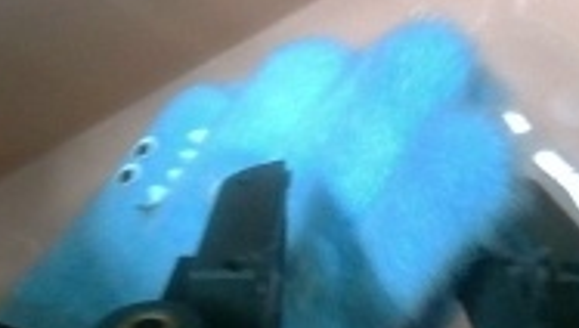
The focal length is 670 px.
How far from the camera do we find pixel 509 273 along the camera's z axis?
0.076 metres

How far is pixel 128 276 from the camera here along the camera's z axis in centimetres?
12.7

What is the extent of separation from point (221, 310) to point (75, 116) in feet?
0.554

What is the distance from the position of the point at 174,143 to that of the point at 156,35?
0.086 metres

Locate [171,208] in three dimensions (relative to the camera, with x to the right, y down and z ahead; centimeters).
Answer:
(-2.3, 0.9, 13.1)

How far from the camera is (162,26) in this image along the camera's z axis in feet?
0.699

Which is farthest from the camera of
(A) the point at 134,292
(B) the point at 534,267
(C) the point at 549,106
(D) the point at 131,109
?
(D) the point at 131,109

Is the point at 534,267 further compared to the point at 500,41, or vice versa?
the point at 500,41

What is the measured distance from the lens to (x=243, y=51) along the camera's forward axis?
230mm

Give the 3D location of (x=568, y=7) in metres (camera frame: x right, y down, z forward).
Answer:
(0.087, -0.049, 0.208)

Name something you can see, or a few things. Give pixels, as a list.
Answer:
- glove (382, 159)

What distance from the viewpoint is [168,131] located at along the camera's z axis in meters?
0.142

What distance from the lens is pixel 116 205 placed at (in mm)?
135

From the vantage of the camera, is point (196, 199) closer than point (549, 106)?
Yes

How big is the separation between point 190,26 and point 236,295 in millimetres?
160

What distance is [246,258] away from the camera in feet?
0.243

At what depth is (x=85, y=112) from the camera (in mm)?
225

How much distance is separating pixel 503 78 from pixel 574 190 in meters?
0.041
